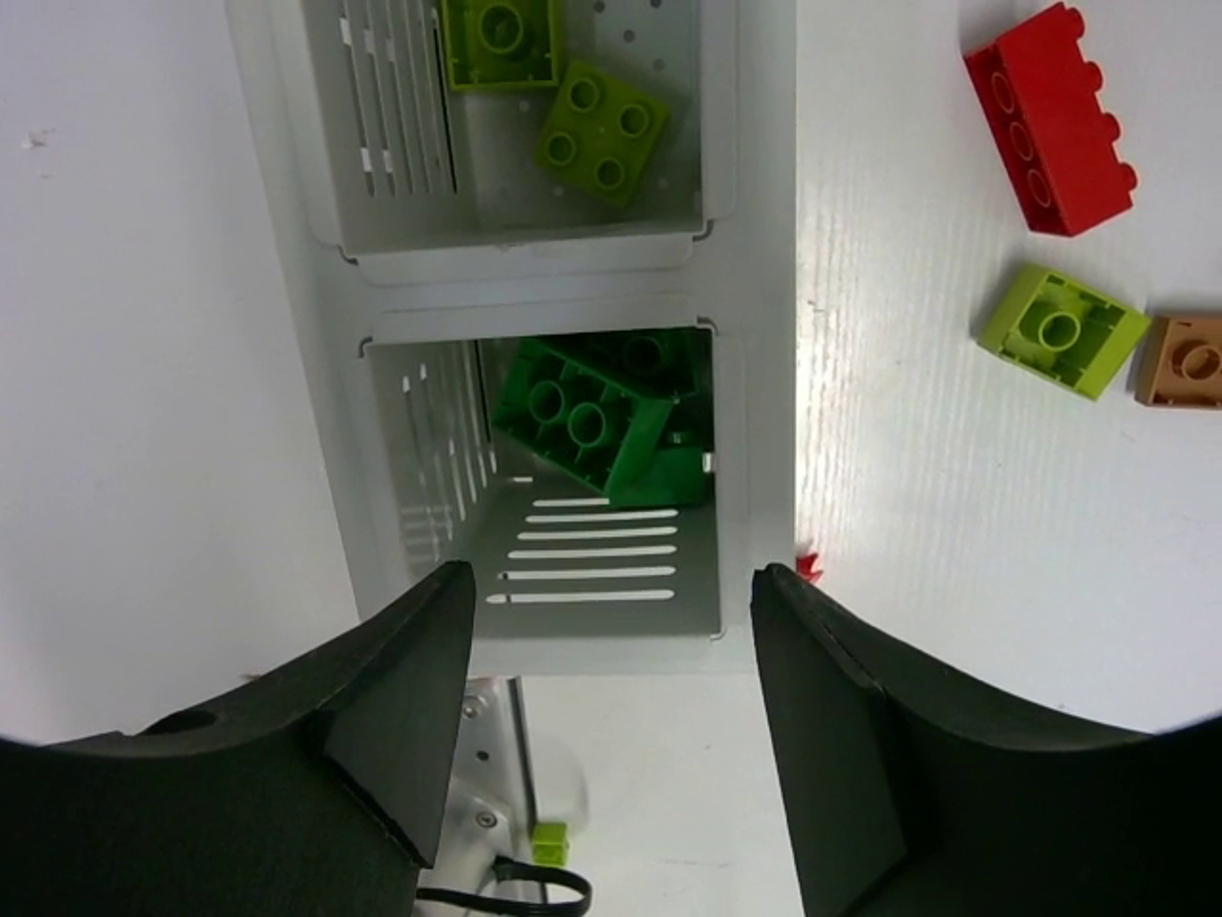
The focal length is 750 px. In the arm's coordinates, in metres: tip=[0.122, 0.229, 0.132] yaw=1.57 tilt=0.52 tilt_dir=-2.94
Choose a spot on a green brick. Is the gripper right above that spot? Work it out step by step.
Green brick: at (1054, 325)
Going straight down, the gripper lands at: (642, 452)
Error right in the picture ~ 0.135 m
Error up in the picture ~ 0.030 m
Picture right, in the arm's axes = (cos(yaw), sin(yaw)) = (cos(1.57), sin(1.57)) = (0.001, 1.000)
Picture up, in the arm's axes = (-sin(yaw), cos(yaw)) = (-1.000, 0.001)
Move = error right * picture right + error up * picture up = 0.135 * (0.001, 1.000) + 0.030 * (-1.000, 0.001) = (-0.030, 0.135) m
Target = tip + move = (0.122, 0.229) + (-0.030, 0.135) = (0.092, 0.364) m
Distance to move = sqrt((-0.030)**2 + 0.135**2) = 0.138 m
Lined up (within 0.02 m)? 0.138 >= 0.02, so no
